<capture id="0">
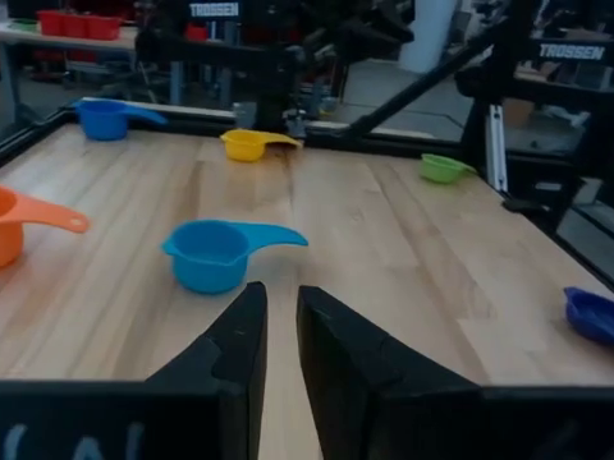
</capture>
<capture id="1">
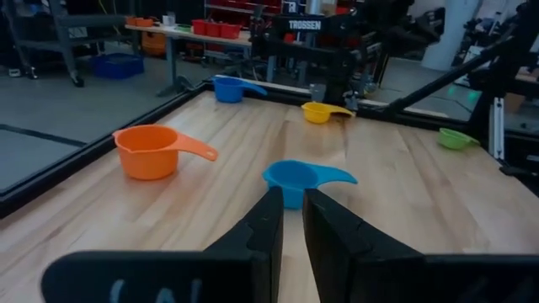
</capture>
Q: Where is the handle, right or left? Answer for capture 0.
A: left
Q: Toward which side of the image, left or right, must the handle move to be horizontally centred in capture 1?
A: right
